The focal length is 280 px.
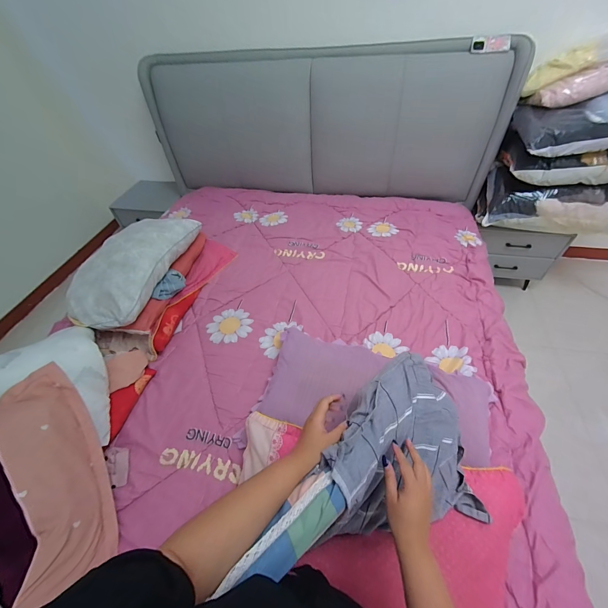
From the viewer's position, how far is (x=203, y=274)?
1.255 metres

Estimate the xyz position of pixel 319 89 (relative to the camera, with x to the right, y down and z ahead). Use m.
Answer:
(0.074, -1.055, 1.384)

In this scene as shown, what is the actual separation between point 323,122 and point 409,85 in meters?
0.427

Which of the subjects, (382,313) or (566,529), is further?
(382,313)

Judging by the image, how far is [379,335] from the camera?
3.427 feet

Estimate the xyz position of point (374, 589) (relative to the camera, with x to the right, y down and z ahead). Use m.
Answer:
(0.134, 0.544, 0.538)

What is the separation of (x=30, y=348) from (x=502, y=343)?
148.3 cm

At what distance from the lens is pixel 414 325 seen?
106.2 centimetres

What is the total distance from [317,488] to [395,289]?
913 millimetres

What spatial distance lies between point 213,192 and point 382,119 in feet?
3.452

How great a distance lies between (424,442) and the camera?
53.7cm

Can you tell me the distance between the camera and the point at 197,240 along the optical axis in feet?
4.178

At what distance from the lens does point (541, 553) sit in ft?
2.056

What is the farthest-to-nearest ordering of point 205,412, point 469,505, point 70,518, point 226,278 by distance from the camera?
point 226,278 > point 205,412 > point 70,518 > point 469,505

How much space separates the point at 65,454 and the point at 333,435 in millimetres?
704

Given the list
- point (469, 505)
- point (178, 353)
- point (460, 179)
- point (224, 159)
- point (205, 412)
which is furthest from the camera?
point (224, 159)

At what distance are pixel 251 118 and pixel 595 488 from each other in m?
2.300

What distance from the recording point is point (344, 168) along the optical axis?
159.3 cm

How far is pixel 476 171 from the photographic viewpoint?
1.441 metres

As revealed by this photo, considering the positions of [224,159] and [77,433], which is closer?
[77,433]

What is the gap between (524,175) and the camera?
1215 mm

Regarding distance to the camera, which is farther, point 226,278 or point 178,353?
point 226,278

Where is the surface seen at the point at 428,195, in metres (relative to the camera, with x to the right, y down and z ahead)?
(0.694, -0.607, 1.570)
